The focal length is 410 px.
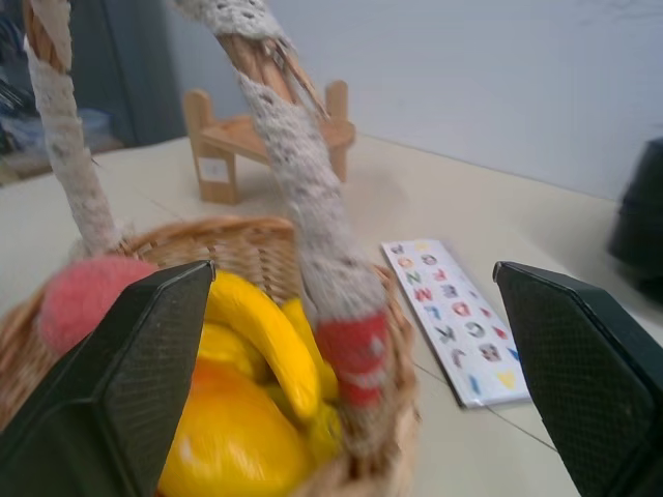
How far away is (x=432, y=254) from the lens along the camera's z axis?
0.431 metres

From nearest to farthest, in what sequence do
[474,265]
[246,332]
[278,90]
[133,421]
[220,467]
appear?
[133,421]
[278,90]
[220,467]
[246,332]
[474,265]

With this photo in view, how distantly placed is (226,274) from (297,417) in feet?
0.342

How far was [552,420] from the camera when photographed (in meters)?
0.076

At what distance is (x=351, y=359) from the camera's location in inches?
4.41

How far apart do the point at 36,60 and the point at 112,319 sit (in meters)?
0.163

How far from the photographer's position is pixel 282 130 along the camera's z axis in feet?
0.315

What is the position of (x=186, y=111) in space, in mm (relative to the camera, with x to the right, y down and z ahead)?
(-164, -160, 478)

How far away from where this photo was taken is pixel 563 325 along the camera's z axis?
74 millimetres

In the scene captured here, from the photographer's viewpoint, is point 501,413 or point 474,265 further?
point 474,265

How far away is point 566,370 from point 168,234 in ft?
0.757

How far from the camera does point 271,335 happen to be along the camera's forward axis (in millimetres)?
214

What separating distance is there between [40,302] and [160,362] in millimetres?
159

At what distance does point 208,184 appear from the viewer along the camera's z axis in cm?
51.6

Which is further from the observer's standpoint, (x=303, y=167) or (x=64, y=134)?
(x=64, y=134)

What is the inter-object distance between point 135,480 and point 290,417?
0.137 meters

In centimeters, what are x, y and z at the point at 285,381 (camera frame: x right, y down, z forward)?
(-1.9, 6.2, 19.0)

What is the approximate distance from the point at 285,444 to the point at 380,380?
0.071m

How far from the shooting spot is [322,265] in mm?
103

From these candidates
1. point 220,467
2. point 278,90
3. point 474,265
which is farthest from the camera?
point 474,265

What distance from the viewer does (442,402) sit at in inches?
10.93

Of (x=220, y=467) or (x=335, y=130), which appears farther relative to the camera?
(x=335, y=130)

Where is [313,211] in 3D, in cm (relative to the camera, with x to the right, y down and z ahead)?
(-0.3, -0.9, 9.9)
